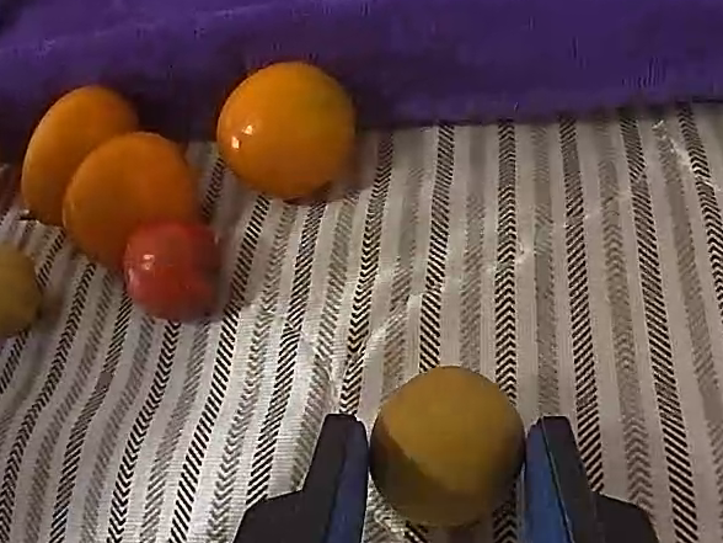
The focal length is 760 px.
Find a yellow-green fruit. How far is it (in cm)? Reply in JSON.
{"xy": [446, 446], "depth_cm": 11.3}
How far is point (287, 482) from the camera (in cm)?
14.1
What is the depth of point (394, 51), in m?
0.18
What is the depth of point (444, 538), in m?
0.13
